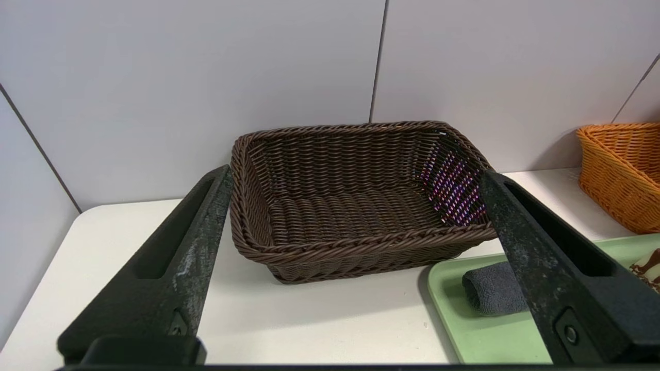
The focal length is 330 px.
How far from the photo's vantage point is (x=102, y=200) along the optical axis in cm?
45.3

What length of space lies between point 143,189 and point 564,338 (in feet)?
1.61

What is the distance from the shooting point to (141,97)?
0.37 m

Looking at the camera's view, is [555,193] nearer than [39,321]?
No

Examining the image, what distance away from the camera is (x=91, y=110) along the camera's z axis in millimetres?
371

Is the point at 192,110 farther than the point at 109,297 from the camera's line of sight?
Yes

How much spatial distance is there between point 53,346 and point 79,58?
0.937 feet

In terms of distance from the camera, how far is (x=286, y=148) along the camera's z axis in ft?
1.42

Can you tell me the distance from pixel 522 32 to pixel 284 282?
410 mm

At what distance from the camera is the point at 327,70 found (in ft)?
1.28

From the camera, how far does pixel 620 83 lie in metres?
0.48

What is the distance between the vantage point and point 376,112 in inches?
17.32

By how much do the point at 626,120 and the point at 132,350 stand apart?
0.71 m

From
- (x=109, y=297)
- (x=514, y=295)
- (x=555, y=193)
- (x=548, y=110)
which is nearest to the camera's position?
(x=109, y=297)

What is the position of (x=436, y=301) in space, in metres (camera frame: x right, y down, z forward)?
(0.114, 0.122, 0.354)

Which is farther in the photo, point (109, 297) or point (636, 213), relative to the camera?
point (636, 213)

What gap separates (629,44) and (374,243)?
45.2 cm

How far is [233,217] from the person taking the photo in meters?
0.31

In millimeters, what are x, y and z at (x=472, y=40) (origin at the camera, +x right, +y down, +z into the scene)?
(172, -177, 398)

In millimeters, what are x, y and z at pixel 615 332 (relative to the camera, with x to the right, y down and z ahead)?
(55, 28, 63)

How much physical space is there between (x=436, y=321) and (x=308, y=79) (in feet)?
1.01

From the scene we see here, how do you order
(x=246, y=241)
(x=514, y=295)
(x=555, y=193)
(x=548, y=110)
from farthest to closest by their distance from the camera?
(x=555, y=193), (x=548, y=110), (x=514, y=295), (x=246, y=241)

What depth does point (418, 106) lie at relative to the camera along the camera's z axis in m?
0.45
